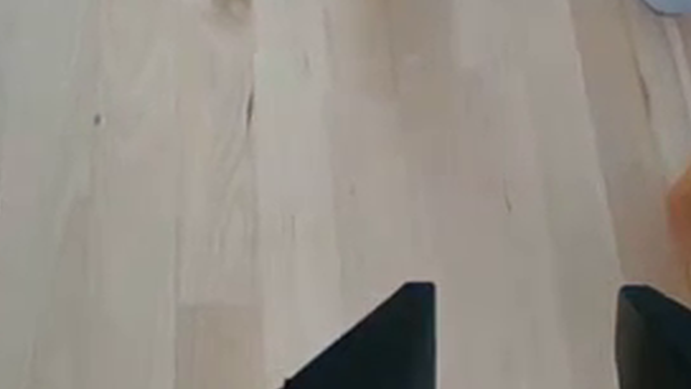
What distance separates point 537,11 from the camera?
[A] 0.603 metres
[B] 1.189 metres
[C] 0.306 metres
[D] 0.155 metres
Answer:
[A] 0.603 metres
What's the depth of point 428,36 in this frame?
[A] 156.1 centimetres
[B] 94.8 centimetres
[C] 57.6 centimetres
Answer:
[C] 57.6 centimetres
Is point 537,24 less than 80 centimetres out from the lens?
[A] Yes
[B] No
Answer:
[A] Yes
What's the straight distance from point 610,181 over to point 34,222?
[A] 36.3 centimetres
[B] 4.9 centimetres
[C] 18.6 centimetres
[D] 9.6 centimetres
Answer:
[A] 36.3 centimetres
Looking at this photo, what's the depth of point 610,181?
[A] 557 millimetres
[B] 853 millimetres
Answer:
[A] 557 millimetres
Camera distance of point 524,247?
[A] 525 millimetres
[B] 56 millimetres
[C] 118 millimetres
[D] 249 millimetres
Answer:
[A] 525 millimetres
